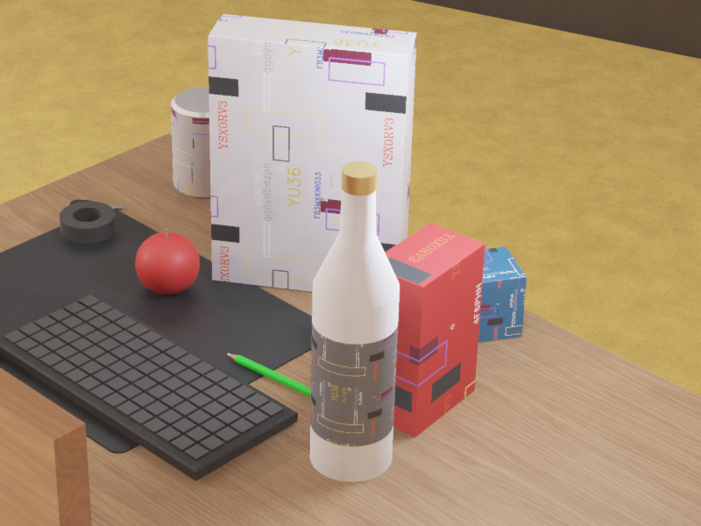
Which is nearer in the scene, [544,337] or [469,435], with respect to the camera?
[469,435]

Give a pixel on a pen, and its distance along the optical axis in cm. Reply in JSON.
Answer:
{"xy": [272, 374], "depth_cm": 180.2}

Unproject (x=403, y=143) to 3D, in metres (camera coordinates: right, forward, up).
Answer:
(0.053, 1.836, 0.119)

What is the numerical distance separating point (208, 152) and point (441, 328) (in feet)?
1.602

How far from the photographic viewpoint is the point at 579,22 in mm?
4692

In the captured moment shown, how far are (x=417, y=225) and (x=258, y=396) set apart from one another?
2.121 metres

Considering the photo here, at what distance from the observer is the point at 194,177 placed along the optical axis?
2099 mm

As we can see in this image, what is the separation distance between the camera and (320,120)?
1.840 metres

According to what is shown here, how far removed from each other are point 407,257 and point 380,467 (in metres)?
0.193

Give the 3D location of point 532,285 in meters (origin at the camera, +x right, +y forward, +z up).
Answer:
(0.361, 3.658, -0.044)

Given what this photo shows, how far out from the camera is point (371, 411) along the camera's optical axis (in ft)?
5.373

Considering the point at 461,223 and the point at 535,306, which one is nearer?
the point at 535,306

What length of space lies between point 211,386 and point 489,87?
9.040 ft

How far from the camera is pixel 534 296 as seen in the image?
11.883 ft

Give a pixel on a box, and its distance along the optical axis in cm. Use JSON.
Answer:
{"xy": [435, 323], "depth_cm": 169.0}

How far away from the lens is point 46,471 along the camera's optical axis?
36.05 inches

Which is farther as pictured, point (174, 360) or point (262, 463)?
point (174, 360)

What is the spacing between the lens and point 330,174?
73.59 inches

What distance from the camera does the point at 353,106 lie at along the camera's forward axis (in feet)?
5.990
